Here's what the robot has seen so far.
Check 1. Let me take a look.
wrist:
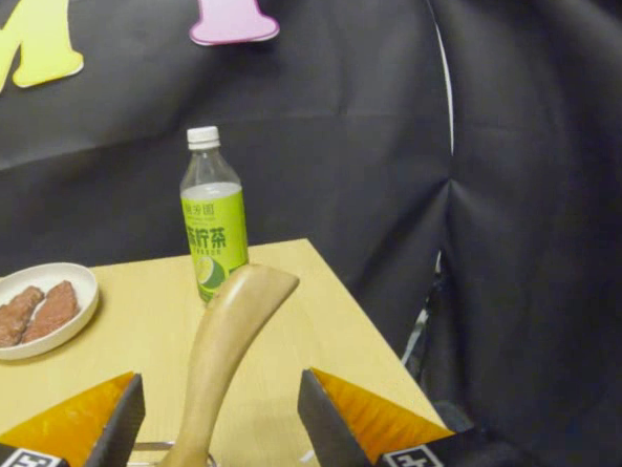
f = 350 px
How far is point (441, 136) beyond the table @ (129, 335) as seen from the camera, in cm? roughly 40 cm
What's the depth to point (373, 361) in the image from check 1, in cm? roughly 28 cm
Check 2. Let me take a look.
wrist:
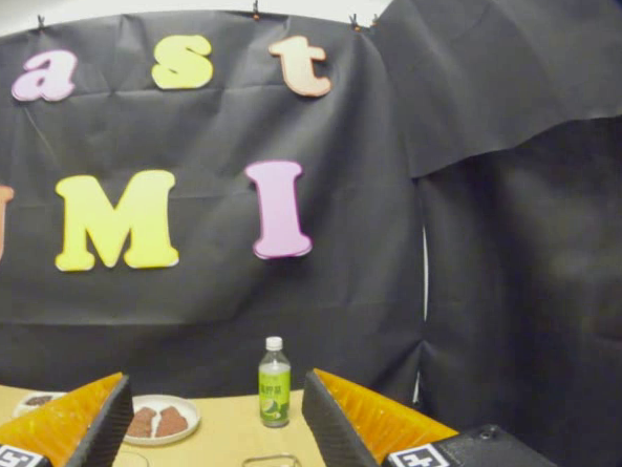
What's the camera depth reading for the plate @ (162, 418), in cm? roughly 54 cm
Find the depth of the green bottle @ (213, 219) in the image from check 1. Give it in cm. roughly 30 cm
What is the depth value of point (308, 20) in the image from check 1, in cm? roughly 54 cm
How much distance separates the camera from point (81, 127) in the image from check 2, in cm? roughly 79 cm
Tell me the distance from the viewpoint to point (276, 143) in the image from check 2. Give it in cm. roughly 98 cm
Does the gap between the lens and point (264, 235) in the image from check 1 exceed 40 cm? yes
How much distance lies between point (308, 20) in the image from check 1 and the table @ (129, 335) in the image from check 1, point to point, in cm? roughly 68 cm
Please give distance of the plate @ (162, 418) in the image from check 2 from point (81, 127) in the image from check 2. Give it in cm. roughly 94 cm
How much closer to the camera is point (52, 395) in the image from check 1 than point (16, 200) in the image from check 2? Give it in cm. 46 cm
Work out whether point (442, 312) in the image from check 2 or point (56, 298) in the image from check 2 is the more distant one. point (442, 312) in the image from check 2
